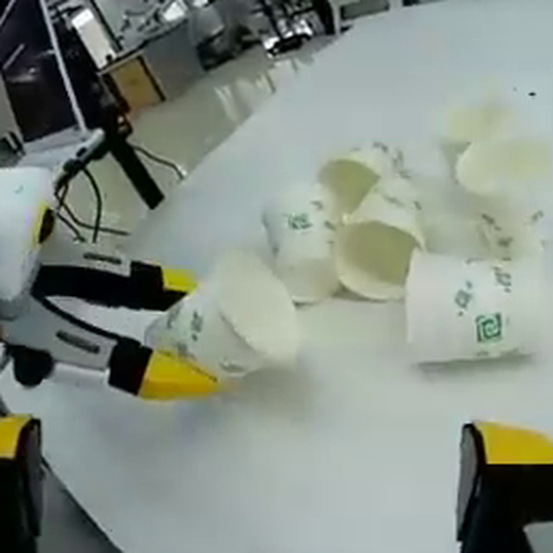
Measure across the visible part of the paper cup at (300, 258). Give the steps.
True size ≈ 9.9 cm
Edges: (300, 185), (300, 301)
Apparent size = 301 − 185 = 116 px
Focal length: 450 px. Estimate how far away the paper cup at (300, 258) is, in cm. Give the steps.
Distance = focal length × true size ÷ apparent size = 450 × 9.9 ÷ 116 = 38.4 cm
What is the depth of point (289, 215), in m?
0.366
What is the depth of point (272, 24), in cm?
460.2
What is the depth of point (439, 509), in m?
0.183
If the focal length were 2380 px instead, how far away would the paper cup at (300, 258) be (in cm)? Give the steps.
Distance = focal length × true size ÷ apparent size = 2380 × 9.9 ÷ 116 = 203.1 cm
